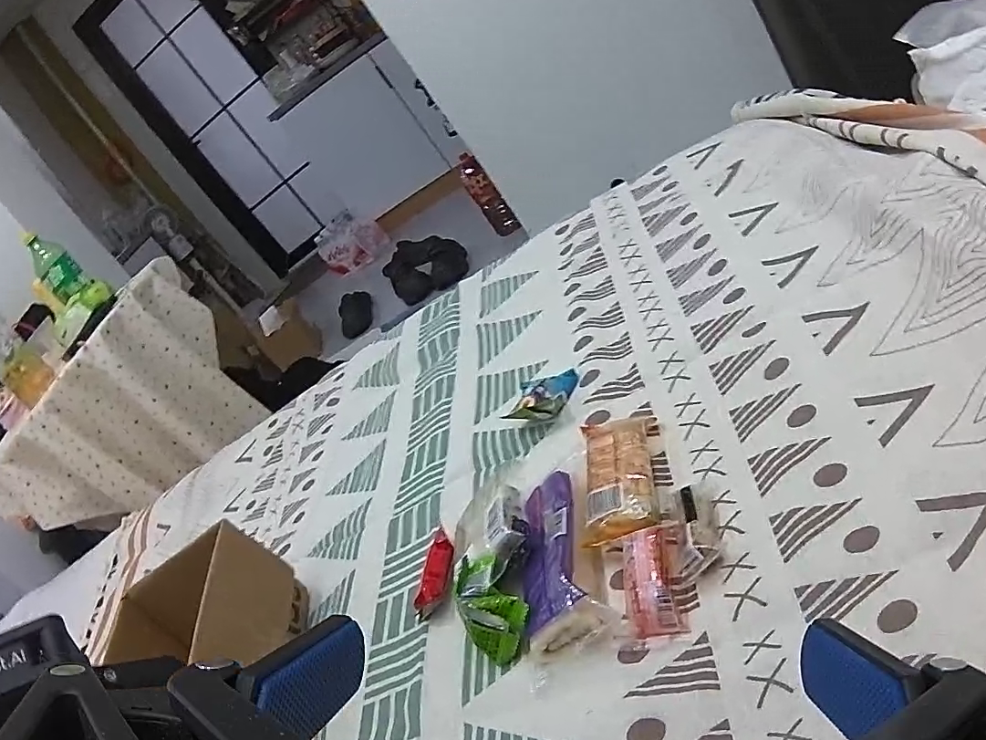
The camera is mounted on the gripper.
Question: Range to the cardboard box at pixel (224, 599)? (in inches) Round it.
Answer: 16 inches

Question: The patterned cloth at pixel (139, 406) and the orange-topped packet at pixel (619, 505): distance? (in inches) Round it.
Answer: 39 inches

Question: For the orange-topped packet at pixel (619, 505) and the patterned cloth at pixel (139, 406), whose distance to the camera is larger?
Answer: the patterned cloth

